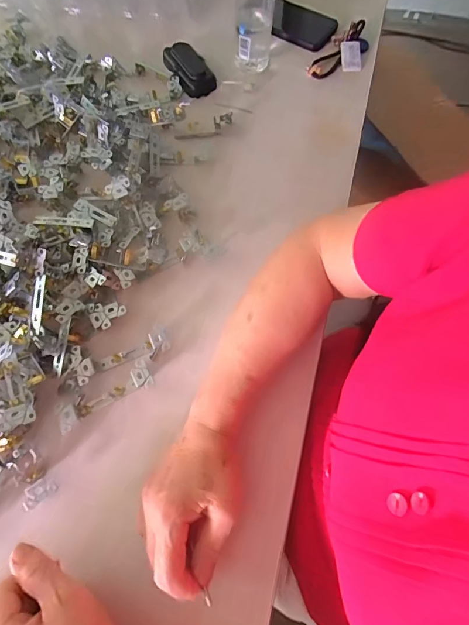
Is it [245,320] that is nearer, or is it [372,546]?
[372,546]

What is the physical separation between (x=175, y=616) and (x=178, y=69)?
69.5 centimetres

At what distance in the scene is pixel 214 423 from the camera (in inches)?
13.12

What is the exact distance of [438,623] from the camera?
7.63 inches

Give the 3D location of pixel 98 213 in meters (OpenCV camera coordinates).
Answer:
(-0.168, -0.123, 0.420)

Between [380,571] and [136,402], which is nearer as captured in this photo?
[380,571]

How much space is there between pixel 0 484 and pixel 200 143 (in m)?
0.49

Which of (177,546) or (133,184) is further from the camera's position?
(133,184)

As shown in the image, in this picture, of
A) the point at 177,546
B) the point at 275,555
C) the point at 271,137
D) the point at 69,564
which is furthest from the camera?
the point at 271,137

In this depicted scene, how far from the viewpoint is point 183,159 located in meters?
0.50

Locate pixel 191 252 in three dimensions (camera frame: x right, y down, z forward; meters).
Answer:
(-0.054, -0.076, 0.431)

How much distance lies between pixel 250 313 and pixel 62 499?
0.28 meters

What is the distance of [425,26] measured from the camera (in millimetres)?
1911

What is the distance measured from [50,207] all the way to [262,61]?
41.9cm

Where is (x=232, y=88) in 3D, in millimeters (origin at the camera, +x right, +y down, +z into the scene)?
(-5, -355, 542)

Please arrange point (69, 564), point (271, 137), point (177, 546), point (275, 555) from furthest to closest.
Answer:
1. point (271, 137)
2. point (275, 555)
3. point (69, 564)
4. point (177, 546)

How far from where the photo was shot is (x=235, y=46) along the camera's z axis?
53.3cm

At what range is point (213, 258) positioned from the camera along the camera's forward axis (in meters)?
0.43

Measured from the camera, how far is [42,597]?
286 millimetres

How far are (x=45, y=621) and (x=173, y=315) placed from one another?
0.944 ft

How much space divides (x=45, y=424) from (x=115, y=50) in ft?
2.27

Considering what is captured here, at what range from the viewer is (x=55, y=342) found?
14.96 inches

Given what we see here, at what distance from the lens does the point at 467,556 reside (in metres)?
0.18
